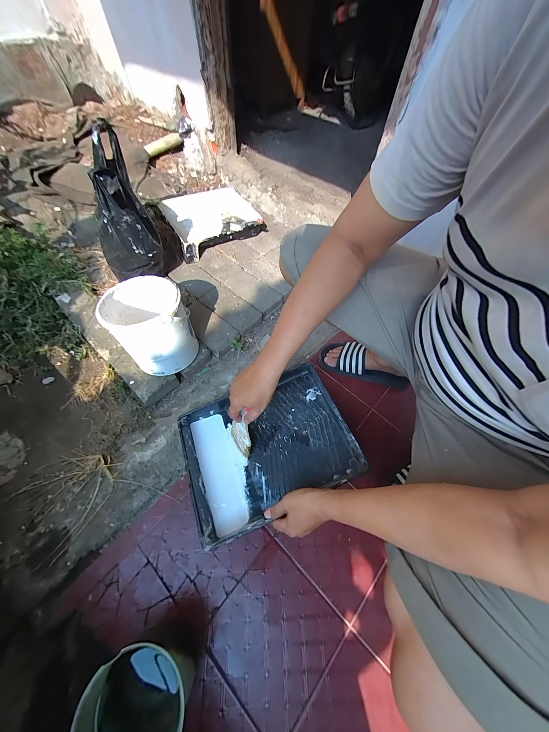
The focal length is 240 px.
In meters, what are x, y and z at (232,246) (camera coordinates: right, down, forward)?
(-0.172, -0.490, 0.967)

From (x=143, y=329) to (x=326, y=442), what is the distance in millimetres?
478

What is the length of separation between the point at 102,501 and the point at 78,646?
23.1cm

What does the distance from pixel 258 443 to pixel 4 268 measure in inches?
42.78

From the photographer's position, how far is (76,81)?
166.4 centimetres

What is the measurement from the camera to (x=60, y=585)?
1.501 feet

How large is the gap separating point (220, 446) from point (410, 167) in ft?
1.951

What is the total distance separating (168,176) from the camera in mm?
1173

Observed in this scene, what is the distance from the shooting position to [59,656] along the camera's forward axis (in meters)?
0.430

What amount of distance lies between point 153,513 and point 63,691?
0.280m

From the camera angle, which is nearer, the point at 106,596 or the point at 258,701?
the point at 258,701

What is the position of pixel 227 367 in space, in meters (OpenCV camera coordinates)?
(-0.145, 0.005, 0.732)

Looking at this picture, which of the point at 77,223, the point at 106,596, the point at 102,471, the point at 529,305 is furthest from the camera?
the point at 77,223

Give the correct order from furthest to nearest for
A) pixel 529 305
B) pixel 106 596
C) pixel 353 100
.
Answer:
pixel 353 100 > pixel 106 596 > pixel 529 305

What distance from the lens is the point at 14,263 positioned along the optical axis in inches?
33.28

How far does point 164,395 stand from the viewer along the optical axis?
674 millimetres

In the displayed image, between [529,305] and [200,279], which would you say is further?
[200,279]

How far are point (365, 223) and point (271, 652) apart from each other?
2.381ft

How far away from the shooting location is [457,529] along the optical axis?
231mm

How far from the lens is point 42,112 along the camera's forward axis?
4.402 feet

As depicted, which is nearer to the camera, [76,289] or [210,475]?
[210,475]

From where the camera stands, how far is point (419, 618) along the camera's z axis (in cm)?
25.3

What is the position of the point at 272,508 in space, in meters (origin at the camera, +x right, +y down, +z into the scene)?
(-0.004, 0.269, 0.445)
